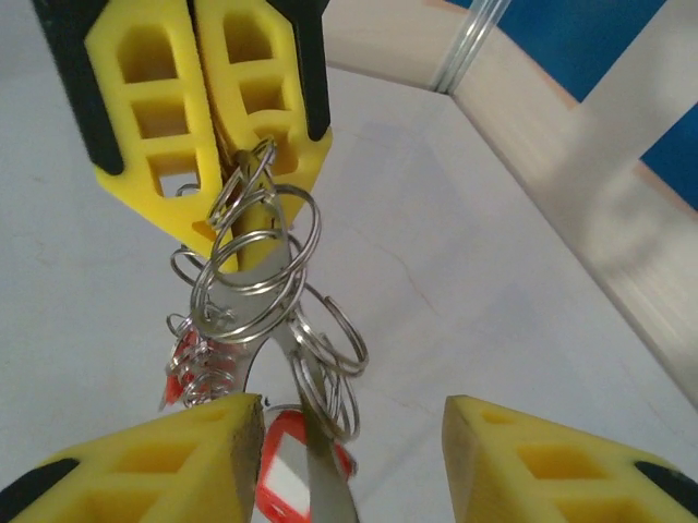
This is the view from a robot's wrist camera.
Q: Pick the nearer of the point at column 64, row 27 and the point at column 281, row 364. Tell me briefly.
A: The point at column 64, row 27, I think.
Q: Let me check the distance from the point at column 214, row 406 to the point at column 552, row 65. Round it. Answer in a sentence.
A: It comes to 29 inches.
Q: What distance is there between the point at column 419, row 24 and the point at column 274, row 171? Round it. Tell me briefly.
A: 30 inches
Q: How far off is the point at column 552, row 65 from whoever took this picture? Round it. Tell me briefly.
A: Roughly 26 inches.
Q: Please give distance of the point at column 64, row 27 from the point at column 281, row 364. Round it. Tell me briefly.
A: ~10 inches
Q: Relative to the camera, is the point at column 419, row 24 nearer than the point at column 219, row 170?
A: no
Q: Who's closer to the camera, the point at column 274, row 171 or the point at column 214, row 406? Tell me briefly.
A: Going with the point at column 214, row 406.
